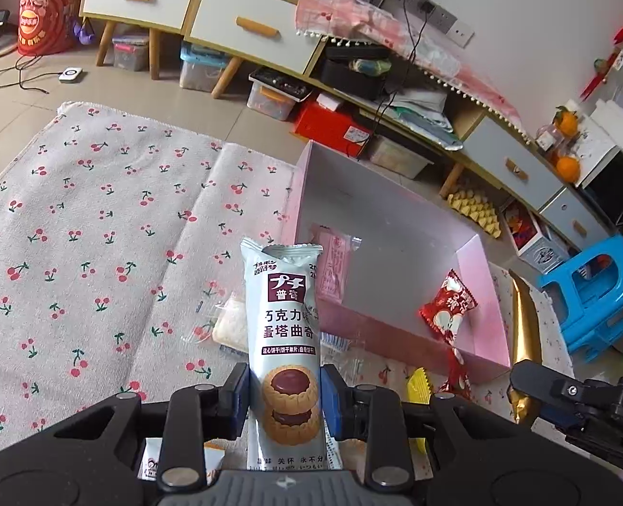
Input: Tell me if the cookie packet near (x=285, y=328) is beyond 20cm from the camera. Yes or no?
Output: No
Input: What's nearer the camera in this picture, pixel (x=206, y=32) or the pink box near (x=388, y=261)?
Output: The pink box near (x=388, y=261)
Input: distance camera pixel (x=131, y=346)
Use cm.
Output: 20.3cm
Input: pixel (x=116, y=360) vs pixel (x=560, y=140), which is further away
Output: Pixel (x=560, y=140)
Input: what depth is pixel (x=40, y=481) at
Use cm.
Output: 4.1cm
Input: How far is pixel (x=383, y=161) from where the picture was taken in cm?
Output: 116.9cm
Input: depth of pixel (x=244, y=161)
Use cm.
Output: 36.2cm
